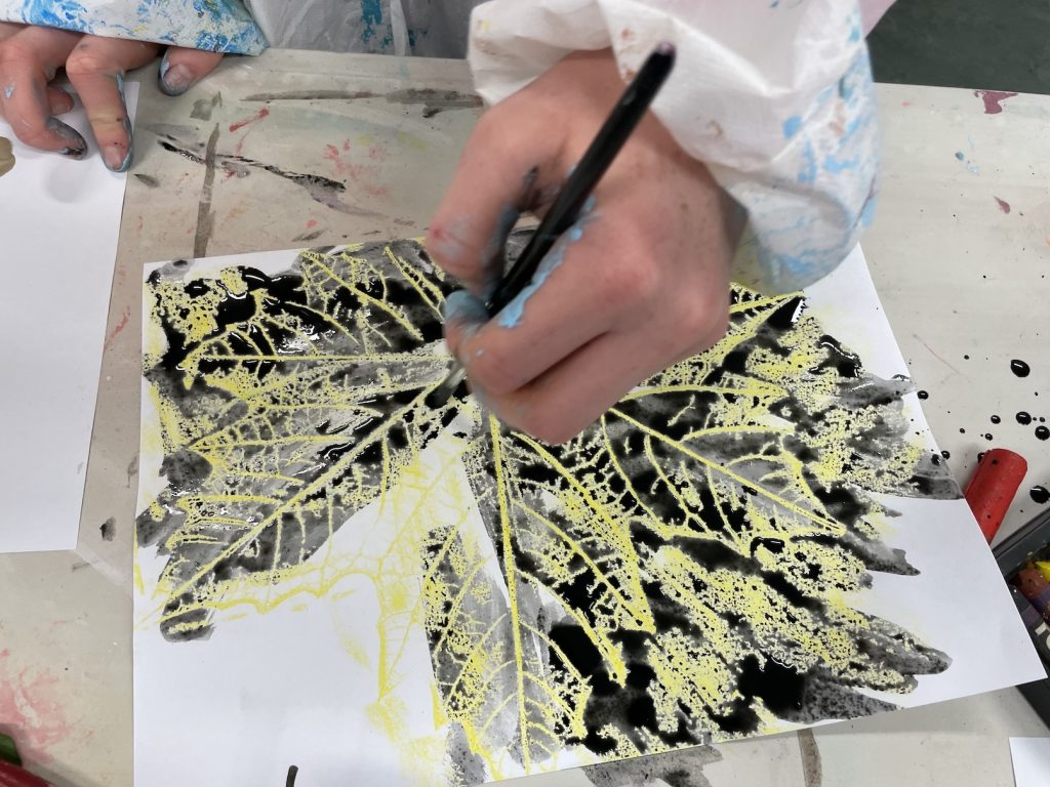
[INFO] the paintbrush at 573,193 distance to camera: 20.3cm.
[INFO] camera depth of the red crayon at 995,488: 33.8cm.
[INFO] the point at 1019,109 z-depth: 43.7cm.
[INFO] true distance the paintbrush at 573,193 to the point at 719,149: 5.2cm.
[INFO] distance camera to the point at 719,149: 22.5cm.
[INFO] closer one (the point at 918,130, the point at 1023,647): The point at 1023,647.
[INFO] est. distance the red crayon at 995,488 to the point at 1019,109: 23.5cm.
